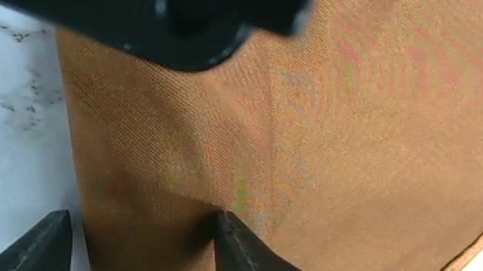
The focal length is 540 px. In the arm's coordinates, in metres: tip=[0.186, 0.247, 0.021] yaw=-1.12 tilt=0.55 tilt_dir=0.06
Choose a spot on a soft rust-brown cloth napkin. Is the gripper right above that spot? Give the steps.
Soft rust-brown cloth napkin: pixel (376, 141)
Where the gripper would land: (141, 225)
Error right in the picture ≈ 0.078 m
Error up in the picture ≈ 0.014 m
Picture right, in the arm's axes = (cos(yaw), sin(yaw)) = (cos(-1.12), sin(-1.12)) = (0.436, -0.900)
Picture up, in the arm's axes = (-sin(yaw), cos(yaw)) = (0.900, 0.436)
Move = error right · picture right + error up · picture up = 0.078 · (0.436, -0.900) + 0.014 · (0.900, 0.436) = (0.047, -0.064) m
Goal = tip + move = (0.186, 0.247) + (0.047, -0.064) = (0.233, 0.183) m
Distance to move = √(0.047² + (-0.064)²) = 0.079 m
Lined up (within 0.02 m)? 0.079 ≥ 0.02, so no
